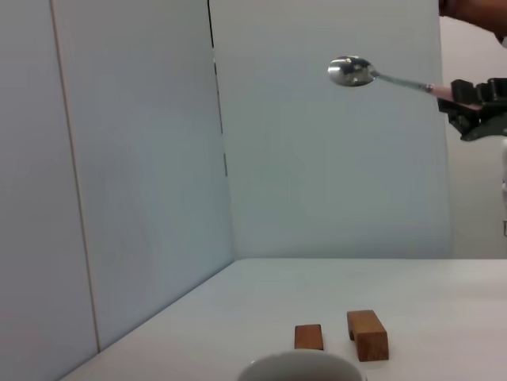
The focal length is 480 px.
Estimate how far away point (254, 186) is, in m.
0.932
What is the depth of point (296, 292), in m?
0.722
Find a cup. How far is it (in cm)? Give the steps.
Location: (299, 364)
Edges: (249, 365), (356, 365)
Span in pixels = 356 - 249 = 107 px
Actual span ≈ 6.7 cm
Depth = focal length * actual span / span in pixels = 480 * 6.7 / 107 = 30.1 cm
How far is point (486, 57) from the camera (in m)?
2.173
